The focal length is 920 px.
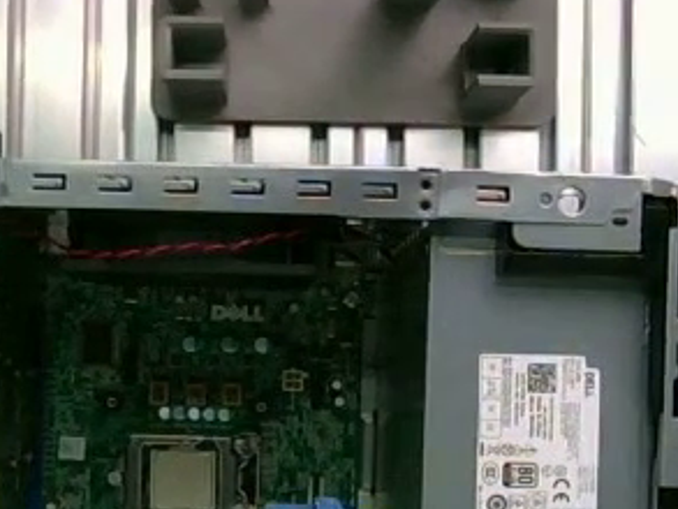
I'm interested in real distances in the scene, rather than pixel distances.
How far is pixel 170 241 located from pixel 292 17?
20.9 centimetres

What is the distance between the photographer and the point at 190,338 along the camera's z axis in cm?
44.4

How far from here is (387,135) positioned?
48.5 cm

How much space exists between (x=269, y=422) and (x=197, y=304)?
0.226 ft

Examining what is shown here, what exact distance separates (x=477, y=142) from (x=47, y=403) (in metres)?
0.258

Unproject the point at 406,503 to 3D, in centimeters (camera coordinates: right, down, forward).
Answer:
(2.6, 9.8, 35.6)

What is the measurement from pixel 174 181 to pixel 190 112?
17.8 cm

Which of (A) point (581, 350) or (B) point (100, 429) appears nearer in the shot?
(A) point (581, 350)

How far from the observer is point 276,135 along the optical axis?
48.0 centimetres

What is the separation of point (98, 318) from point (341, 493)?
15.0 cm

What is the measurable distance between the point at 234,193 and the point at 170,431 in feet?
0.601

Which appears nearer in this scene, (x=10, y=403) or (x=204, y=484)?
(x=10, y=403)

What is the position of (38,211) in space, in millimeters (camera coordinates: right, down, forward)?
(-102, -15, 307)

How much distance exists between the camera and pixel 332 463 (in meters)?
0.452

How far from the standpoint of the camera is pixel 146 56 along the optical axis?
1.577 feet

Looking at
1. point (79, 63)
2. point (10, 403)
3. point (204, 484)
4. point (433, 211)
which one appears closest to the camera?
point (433, 211)

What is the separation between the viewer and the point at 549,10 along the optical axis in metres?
0.497

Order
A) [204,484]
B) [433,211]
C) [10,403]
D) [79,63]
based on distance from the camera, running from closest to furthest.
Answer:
[433,211] → [10,403] → [204,484] → [79,63]

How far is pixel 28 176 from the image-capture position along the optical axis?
0.300 metres

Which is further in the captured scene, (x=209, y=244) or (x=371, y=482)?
(x=371, y=482)

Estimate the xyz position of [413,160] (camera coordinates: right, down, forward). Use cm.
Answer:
(3.7, -4.8, 48.5)

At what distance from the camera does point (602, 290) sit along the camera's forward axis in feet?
1.069

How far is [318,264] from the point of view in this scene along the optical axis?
0.436m
